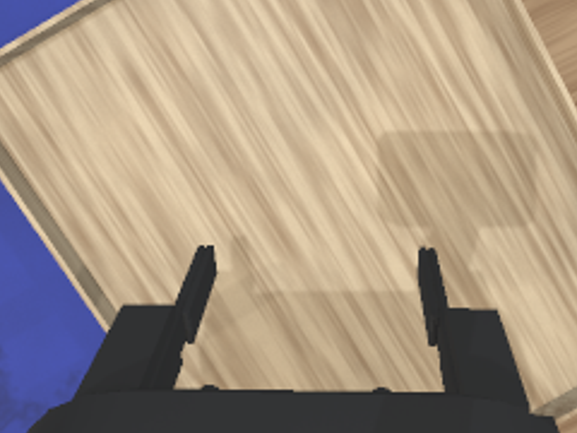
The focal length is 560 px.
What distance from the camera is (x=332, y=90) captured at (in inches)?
8.07

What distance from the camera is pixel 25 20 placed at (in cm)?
20.7

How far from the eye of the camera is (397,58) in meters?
0.201

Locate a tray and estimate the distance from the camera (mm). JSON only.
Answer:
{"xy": [328, 143], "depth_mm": 210}

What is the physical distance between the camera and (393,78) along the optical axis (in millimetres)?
203

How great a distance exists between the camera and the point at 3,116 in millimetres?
214

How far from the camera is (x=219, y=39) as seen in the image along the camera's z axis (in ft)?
0.664
